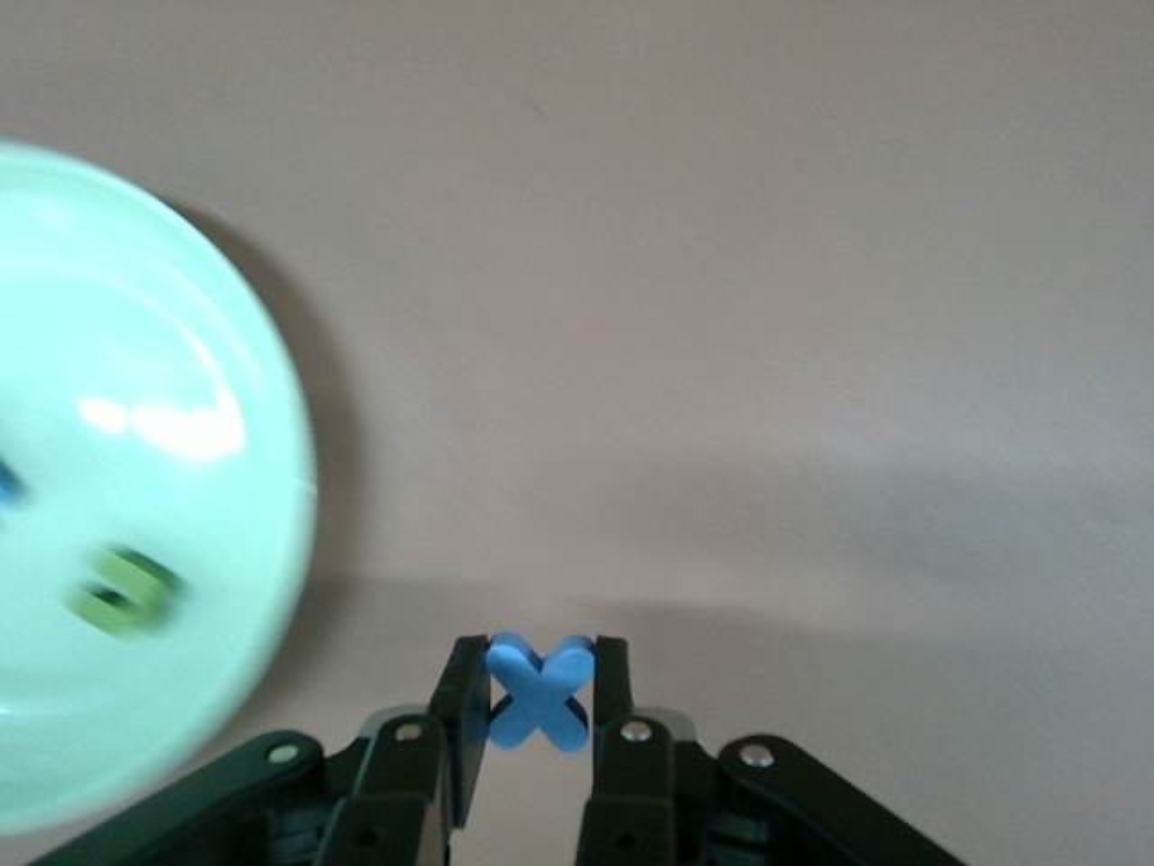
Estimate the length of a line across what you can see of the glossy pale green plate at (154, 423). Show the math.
Real size ≈ 16.9 cm
Edge pixels: (157, 201), (157, 778)
Size in pixels = 778 − 201 = 577 px
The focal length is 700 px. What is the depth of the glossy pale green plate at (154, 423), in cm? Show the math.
Depth = focal length × real size / size in pixels = 700 × 16.9 / 577 = 20.5 cm
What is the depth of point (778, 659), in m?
0.227
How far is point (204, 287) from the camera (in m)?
0.214
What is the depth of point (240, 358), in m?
0.217
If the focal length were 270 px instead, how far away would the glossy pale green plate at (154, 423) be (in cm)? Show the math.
Depth = focal length × real size / size in pixels = 270 × 16.9 / 577 = 7.9 cm
